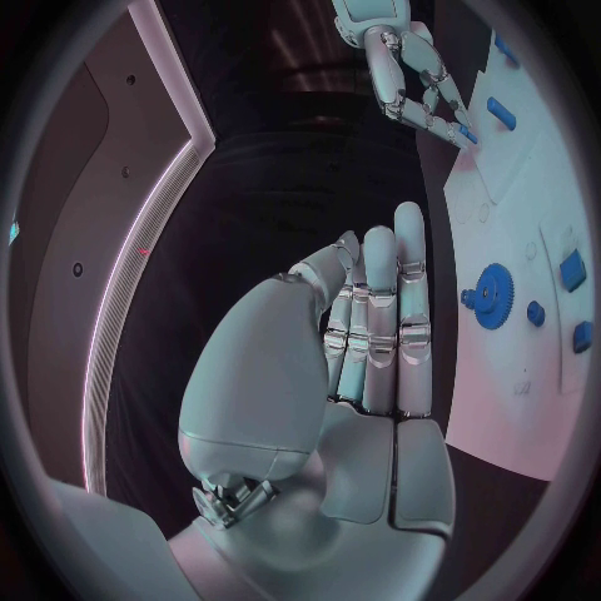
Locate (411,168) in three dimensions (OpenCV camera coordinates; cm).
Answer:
(63.7, -62.6, 77.2)

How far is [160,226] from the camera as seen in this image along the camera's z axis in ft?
3.350

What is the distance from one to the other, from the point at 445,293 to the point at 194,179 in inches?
69.25

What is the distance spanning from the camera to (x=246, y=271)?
0.761 metres

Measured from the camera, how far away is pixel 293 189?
0.861m

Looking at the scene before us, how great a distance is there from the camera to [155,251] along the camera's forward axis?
1.001m

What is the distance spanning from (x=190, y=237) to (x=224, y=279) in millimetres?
452

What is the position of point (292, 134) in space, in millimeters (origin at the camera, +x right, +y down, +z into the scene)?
(-82, -1010, 1063)

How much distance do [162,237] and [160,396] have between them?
3.119ft

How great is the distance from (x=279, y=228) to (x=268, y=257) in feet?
0.444

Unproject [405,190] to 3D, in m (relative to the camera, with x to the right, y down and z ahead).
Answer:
(0.532, -0.460, 0.730)

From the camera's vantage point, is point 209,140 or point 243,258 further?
point 209,140

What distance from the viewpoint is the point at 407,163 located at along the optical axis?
0.787 m

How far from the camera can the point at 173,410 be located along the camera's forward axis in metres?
0.624

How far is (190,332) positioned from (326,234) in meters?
0.746

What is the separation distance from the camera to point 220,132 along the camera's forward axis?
126.3 centimetres

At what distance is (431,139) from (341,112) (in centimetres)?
92.5

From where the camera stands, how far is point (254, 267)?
0.757 m

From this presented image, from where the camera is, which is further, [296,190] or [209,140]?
[209,140]

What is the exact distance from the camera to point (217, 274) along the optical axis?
792mm
